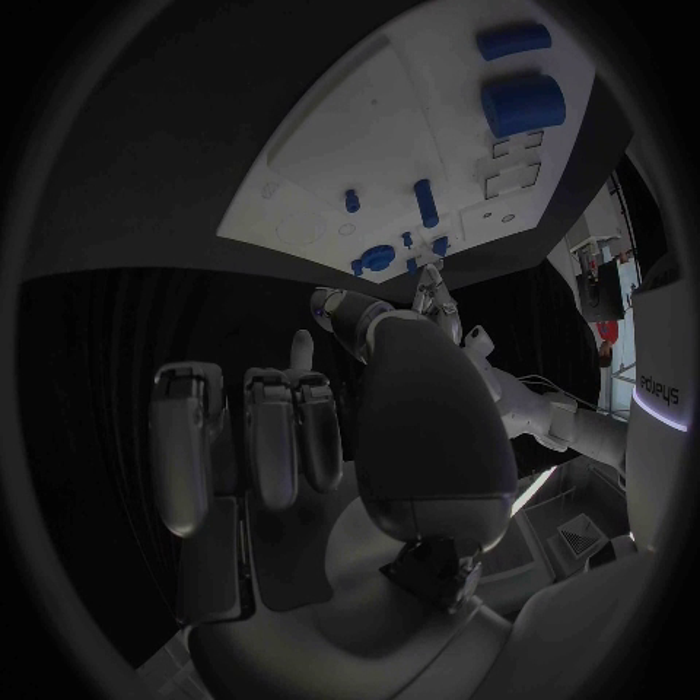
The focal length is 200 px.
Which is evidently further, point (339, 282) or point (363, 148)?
point (339, 282)

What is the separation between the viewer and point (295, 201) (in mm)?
178

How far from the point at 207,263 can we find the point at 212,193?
12.4 centimetres

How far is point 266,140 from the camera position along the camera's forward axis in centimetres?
11.4

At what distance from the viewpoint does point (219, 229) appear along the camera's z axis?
0.18 metres

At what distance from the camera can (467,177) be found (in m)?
0.16

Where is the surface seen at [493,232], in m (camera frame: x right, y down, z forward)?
(0.273, -0.173, 0.275)

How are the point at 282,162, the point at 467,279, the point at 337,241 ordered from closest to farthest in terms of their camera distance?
the point at 282,162
the point at 337,241
the point at 467,279

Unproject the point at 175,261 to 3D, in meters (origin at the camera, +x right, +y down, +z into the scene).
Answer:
(-0.239, -0.099, 0.202)

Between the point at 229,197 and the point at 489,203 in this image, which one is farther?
the point at 489,203

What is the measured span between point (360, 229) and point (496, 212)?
20.9 centimetres

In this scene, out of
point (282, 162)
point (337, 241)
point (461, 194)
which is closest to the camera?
point (282, 162)

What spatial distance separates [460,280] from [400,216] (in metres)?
0.51

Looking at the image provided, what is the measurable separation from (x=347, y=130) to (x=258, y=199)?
0.10m

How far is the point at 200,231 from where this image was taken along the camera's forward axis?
0.578 ft

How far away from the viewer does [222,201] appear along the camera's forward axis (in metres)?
0.15

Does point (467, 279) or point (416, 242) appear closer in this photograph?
point (416, 242)

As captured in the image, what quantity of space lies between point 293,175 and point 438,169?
0.435 feet

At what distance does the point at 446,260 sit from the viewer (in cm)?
41.6

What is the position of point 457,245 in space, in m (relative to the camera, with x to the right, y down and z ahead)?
(0.219, -0.164, 0.327)

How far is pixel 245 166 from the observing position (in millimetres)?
129

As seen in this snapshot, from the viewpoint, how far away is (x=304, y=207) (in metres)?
0.19

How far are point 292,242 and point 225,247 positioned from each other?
9.4cm
